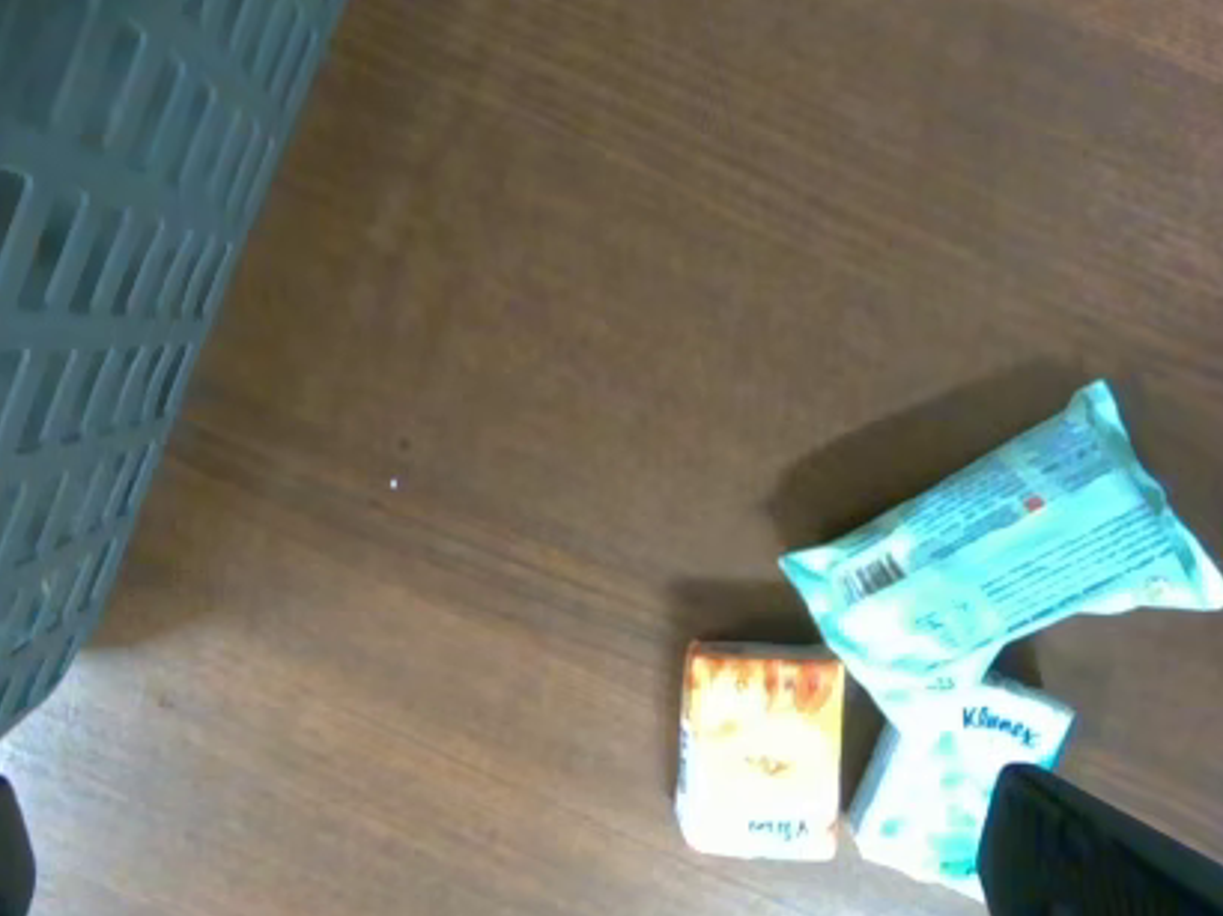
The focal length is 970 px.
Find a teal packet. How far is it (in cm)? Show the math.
Location: (1042, 538)
Edges: (849, 670), (1163, 492)
Span in pixels = sqrt((1163 - 849)**2 + (670 - 492)**2) = 361 px
Real span ~ 11.6 cm
Depth = focal length * real span / span in pixels = 970 * 11.6 / 361 = 31.2 cm
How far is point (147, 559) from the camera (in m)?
0.389
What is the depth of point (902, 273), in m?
0.350
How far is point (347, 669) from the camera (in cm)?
38.4
